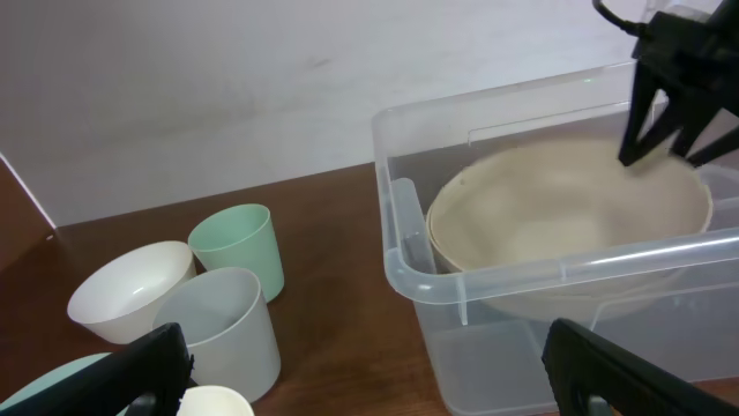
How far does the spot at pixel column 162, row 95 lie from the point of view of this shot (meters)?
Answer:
Around 0.552 meters.
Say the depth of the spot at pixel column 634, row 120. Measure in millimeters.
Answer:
It's 288 millimeters away.
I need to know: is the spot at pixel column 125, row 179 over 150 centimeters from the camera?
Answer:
No
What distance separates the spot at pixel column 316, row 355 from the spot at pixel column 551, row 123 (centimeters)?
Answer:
That's roughly 32.2 centimeters.
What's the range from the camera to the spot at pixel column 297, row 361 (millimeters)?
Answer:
About 305 millimeters.
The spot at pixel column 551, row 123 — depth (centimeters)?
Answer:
Somewhere near 38.7 centimeters.
